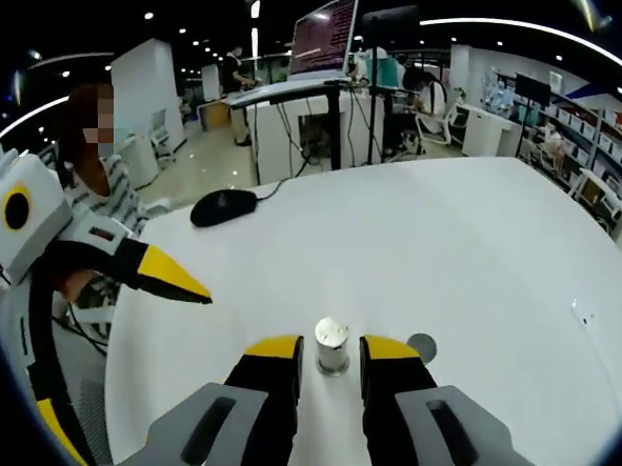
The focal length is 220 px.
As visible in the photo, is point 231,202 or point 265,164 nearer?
point 231,202

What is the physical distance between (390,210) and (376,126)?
1826mm

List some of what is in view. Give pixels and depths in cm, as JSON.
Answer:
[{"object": "bare pin", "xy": [332, 338], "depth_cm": 11.4}]

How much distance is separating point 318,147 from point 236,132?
164.9 cm

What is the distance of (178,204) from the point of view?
6.465 feet

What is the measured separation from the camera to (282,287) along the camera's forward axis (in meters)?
0.222

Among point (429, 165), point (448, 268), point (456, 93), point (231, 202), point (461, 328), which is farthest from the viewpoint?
point (456, 93)

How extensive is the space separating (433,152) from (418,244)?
273.1cm

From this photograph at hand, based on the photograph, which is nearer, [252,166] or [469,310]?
[469,310]

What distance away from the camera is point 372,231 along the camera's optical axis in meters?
0.279

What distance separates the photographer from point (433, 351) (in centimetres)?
9.7

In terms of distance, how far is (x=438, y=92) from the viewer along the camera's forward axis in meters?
1.422

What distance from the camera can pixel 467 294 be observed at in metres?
0.189

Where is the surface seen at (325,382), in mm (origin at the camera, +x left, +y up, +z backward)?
(-10, -115, -145)

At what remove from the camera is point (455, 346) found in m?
0.149

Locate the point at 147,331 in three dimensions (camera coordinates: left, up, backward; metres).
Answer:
(0.181, -0.105, -0.178)

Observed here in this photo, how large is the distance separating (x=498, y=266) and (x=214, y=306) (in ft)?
1.119

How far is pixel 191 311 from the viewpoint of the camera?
0.659ft
